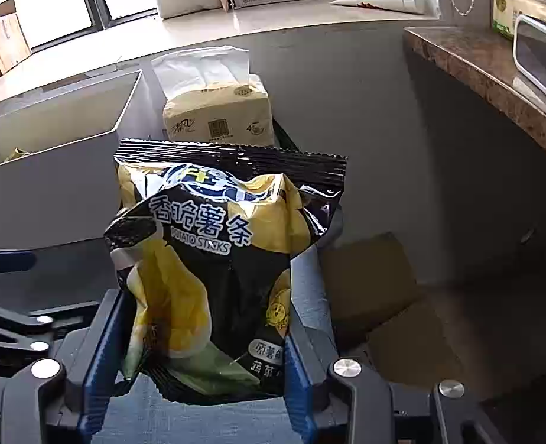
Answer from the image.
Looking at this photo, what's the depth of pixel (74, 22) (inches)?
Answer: 34.8
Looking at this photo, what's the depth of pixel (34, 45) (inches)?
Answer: 35.0
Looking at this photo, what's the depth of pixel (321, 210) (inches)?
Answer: 4.7
